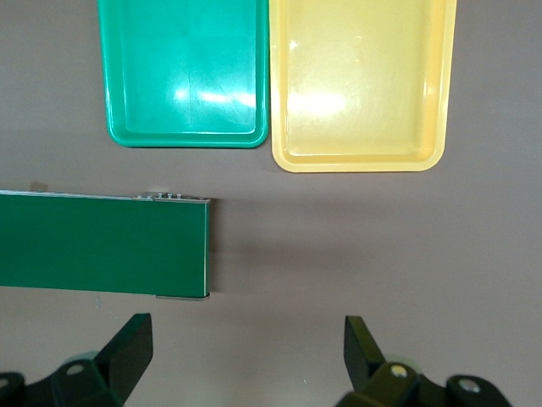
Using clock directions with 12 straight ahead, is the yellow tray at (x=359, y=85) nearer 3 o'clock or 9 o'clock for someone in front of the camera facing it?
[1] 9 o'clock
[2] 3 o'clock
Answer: [1] 9 o'clock
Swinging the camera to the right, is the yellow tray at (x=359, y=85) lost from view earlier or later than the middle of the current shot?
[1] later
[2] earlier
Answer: [1] later
